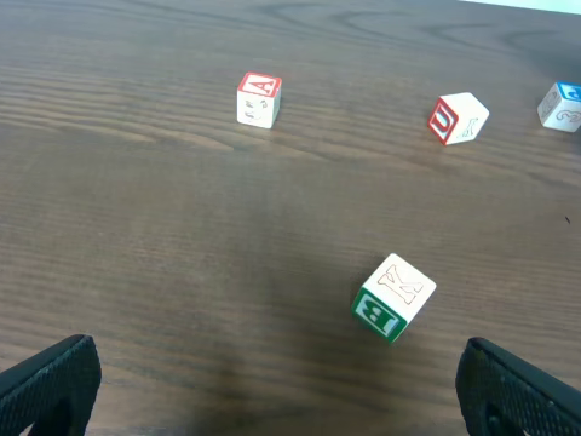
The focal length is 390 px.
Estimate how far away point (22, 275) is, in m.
0.23
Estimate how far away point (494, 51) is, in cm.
44.7
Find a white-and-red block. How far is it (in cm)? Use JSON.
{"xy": [459, 115], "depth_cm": 31.0}
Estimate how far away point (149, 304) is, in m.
0.22
